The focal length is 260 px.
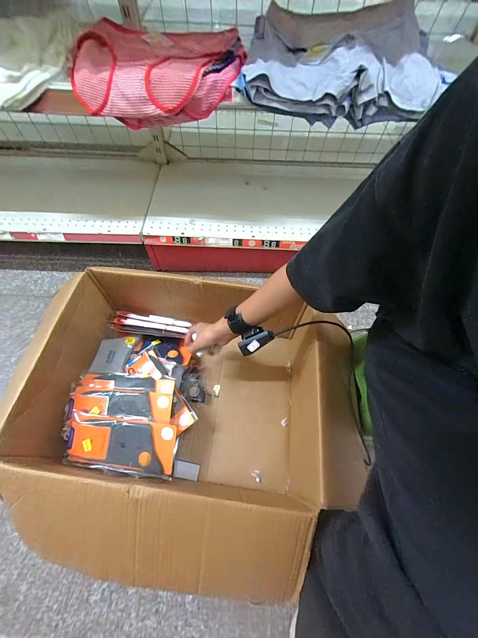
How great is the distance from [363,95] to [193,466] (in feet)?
2.786

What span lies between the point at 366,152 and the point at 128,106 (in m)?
0.775

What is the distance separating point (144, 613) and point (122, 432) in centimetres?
35.0

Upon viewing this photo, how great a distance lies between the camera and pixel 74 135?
2.854 feet

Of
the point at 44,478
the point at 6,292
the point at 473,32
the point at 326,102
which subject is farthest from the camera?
the point at 6,292

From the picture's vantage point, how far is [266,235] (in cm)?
76.8

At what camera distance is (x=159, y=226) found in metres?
0.766

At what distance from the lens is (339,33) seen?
0.524 metres

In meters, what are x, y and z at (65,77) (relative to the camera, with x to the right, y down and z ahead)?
(-0.349, -0.484, 0.526)

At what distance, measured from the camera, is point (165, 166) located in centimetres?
92.6

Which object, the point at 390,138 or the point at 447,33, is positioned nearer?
the point at 447,33

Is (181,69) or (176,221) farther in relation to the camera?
(176,221)

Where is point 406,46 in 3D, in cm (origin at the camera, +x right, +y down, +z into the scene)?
(36.1, -58.7, 56.6)

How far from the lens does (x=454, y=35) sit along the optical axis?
25.19 inches

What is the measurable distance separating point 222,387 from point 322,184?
77.7cm

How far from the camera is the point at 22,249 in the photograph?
924 millimetres

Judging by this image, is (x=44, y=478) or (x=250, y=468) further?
(x=250, y=468)

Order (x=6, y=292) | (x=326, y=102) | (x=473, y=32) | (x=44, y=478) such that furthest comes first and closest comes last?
1. (x=6, y=292)
2. (x=473, y=32)
3. (x=326, y=102)
4. (x=44, y=478)

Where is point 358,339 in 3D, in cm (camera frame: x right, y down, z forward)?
(30.3, 5.1, 66.4)

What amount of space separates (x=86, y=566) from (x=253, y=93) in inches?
35.45

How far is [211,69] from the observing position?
0.503m

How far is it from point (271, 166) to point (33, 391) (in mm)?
945

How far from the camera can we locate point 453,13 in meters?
0.641
